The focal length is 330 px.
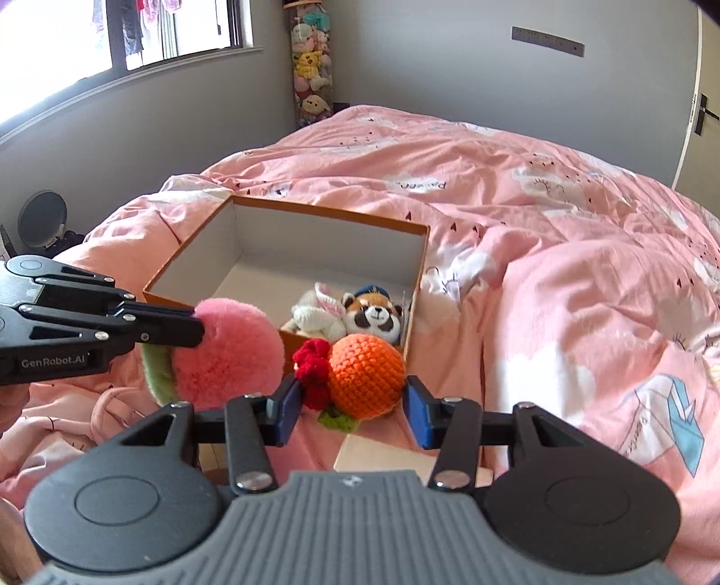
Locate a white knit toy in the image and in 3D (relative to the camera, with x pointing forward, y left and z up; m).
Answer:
(317,313), at (0.360, 0.038, -0.011)

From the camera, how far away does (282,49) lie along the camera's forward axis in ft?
5.75

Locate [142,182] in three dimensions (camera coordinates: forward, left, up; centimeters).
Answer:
(132.2, 101.5, 58.1)

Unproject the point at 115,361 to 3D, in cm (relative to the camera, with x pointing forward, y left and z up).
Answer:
(36.1, 31.4, -7.7)

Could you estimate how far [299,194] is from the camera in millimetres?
688

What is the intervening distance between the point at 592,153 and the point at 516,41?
0.80m

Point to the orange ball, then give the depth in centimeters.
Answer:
(366, 378), 13.3 centimeters

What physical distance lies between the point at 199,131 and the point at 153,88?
0.39 m

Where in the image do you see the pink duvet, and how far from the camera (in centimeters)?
(563,288), 33.5 centimeters

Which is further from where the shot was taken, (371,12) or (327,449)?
(371,12)

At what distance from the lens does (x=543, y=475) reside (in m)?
0.05

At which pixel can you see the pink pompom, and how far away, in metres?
[230, 353], 0.188 metres

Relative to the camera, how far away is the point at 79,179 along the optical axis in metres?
1.01

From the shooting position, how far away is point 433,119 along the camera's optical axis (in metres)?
1.20

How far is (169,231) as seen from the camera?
518mm

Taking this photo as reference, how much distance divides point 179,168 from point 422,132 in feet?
4.04

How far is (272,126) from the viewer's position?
6.505 feet

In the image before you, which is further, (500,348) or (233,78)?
(233,78)

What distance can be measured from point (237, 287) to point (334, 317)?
205mm

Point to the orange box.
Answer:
[419,252]

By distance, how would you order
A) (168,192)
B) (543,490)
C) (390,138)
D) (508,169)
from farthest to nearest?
(390,138), (508,169), (168,192), (543,490)

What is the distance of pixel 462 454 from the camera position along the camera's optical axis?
6.5 centimetres

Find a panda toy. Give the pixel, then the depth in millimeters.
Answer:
[376, 313], 377 millimeters
